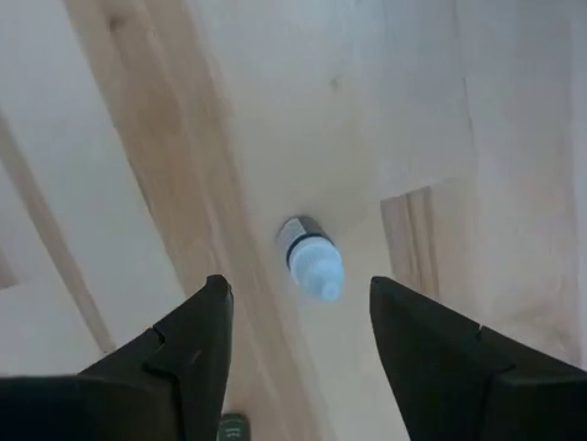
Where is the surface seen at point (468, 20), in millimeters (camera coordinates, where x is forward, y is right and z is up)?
(153, 65, 75)

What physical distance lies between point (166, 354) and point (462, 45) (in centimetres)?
15.4

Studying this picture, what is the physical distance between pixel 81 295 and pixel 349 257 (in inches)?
4.57

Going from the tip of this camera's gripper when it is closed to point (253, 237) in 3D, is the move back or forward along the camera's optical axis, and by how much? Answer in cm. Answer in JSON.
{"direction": "forward", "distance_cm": 5.7}

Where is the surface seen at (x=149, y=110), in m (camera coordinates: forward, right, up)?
(0.145, -0.054, 0.041)

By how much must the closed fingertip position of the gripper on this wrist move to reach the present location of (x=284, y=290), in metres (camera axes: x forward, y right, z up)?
(0.066, -0.007, -0.012)

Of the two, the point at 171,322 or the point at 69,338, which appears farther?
the point at 69,338

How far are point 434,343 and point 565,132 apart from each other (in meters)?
0.146

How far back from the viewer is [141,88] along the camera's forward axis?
0.465 feet

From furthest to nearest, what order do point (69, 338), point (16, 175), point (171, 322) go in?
point (69, 338) > point (16, 175) > point (171, 322)

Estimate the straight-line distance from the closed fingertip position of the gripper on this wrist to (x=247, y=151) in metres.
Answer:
0.068

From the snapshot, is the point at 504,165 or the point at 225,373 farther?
the point at 504,165

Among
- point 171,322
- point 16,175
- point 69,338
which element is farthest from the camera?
point 69,338

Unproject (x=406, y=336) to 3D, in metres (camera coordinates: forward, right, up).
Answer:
(0.085, 0.024, -0.024)

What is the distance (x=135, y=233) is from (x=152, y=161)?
31mm

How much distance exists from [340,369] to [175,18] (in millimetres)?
167

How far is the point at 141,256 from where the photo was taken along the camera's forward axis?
0.161 metres

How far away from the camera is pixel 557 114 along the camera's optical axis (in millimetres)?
171

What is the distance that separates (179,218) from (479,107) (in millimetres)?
129

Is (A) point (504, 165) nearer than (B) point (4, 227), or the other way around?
(B) point (4, 227)

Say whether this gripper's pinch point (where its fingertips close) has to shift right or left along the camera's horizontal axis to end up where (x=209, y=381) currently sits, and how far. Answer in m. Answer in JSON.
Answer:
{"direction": "left", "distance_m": 0.019}

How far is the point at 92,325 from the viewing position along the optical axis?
0.166m

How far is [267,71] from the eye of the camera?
14.7cm

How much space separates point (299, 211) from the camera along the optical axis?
0.544 ft

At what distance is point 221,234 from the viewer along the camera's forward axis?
164 mm

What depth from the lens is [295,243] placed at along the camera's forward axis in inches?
5.91

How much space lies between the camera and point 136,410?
0.045m
